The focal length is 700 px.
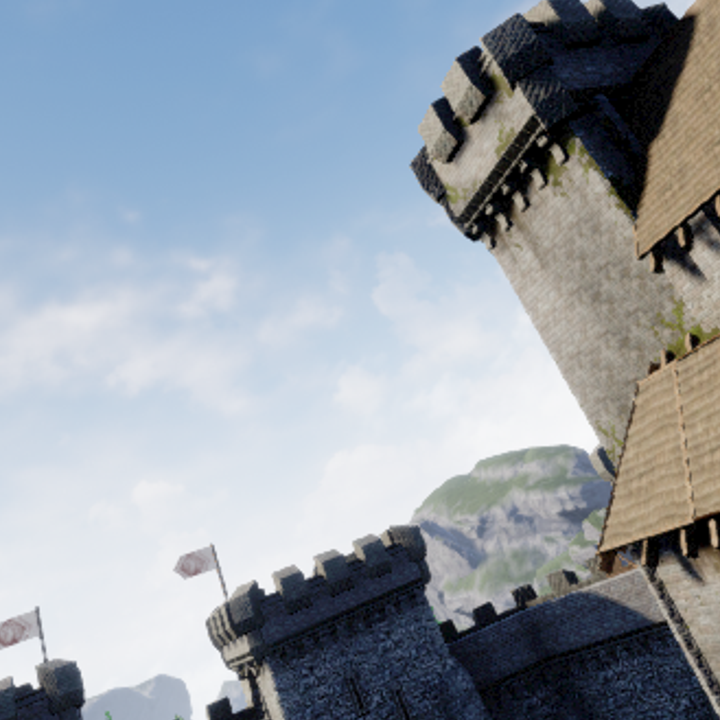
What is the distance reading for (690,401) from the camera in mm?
16942

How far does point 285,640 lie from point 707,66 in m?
33.7

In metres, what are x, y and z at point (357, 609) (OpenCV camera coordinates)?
(-0.26, 13.23, 41.47)

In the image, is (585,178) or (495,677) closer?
(585,178)

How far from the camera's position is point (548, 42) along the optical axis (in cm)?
2091

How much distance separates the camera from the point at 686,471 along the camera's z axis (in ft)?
54.3

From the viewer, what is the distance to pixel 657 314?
19624 mm

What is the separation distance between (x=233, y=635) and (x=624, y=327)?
30269mm

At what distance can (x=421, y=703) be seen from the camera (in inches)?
1616

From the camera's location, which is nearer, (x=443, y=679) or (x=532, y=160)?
(x=532, y=160)

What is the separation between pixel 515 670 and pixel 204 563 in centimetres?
2014

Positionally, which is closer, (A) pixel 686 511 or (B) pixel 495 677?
(A) pixel 686 511

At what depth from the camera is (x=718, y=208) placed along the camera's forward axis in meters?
16.3

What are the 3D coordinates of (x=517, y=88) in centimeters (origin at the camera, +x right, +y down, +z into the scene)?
(483, -844, 2075)

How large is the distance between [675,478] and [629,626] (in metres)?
28.4

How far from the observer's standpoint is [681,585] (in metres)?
17.7

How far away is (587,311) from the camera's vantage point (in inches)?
862

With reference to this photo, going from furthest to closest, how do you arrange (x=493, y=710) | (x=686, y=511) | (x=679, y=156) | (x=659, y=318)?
(x=493, y=710) > (x=659, y=318) > (x=679, y=156) > (x=686, y=511)

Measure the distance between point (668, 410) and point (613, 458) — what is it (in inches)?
218

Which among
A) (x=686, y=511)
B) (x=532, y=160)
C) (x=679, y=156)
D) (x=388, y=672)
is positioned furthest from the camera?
(x=388, y=672)

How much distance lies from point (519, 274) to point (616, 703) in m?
29.7

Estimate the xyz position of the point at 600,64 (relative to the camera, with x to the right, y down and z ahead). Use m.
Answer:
(7.52, -9.36, 21.19)

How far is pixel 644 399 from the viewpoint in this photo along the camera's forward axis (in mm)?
18637
